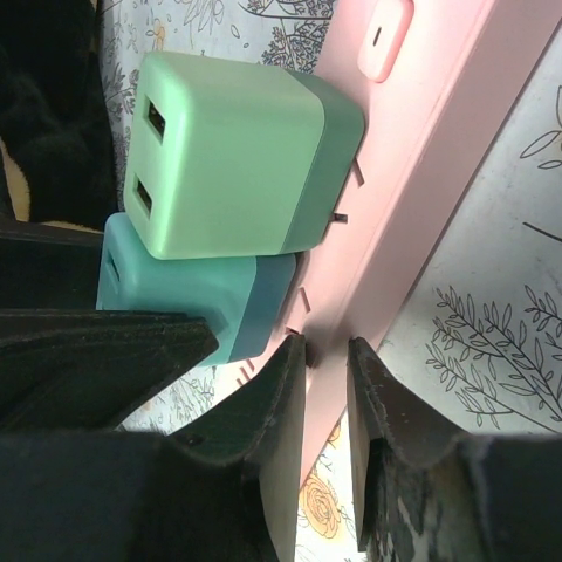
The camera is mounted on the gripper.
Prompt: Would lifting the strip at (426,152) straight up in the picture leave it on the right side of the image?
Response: yes

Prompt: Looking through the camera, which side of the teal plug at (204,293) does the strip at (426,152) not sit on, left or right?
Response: left

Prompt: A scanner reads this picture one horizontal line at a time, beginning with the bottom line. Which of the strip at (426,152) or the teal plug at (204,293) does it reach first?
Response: the teal plug

